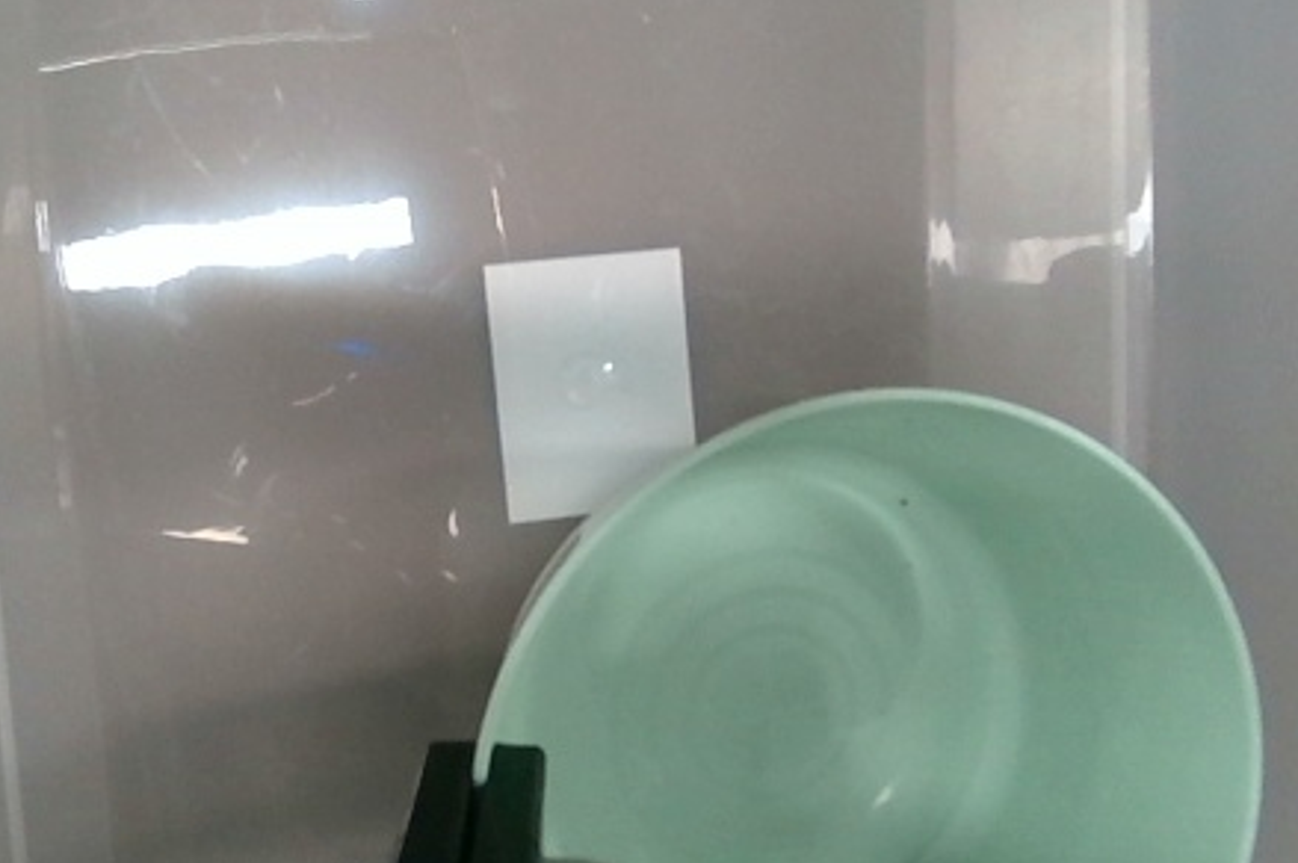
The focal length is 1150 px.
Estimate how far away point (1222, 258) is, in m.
0.21
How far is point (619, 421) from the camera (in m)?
0.21
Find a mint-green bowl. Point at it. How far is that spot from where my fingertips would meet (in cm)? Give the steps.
Where the fingertips would meet: at (481, 853), depth ≈ 16.4 cm
Mint-green bowl: at (894, 675), depth ≈ 20.5 cm
Ahead = object depth − fingertip depth = 20.5 − 16.4 = 4.1 cm
Right of the fingertips ≈ 7.1 cm
Down from the fingertips ≈ -1.7 cm
Distance = √(ahead² + right² + down²) = √(4.1² + 7.1² + (-1.7)²) = 8.4 cm
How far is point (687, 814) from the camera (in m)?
0.20
